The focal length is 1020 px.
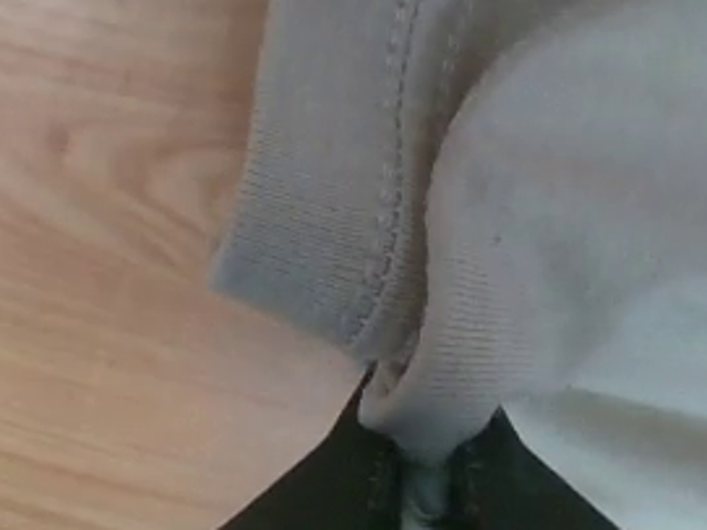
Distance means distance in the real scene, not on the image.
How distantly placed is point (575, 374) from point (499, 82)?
1.98 inches

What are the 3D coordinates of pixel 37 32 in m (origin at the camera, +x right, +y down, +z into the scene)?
(-0.037, -0.027, 0.122)

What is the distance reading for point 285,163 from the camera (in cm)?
12.5

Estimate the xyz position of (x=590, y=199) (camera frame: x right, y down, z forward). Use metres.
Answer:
(0.031, -0.008, 0.129)

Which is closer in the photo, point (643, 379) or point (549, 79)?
point (549, 79)

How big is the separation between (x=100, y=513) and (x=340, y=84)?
0.09m

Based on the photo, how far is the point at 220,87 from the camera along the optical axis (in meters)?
0.13

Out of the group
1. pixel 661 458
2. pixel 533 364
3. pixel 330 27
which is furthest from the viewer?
pixel 661 458

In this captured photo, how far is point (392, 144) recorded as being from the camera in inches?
4.86

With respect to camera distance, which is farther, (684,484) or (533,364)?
(684,484)

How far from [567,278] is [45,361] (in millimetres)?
78

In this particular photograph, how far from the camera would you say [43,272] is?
144 millimetres

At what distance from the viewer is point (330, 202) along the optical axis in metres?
0.13

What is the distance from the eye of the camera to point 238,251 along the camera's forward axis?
0.13 m

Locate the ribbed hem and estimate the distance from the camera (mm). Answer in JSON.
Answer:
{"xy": [363, 301], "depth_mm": 135}

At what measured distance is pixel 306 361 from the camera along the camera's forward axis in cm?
15.5

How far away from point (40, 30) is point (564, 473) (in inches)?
4.15

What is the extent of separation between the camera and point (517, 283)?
0.429 feet
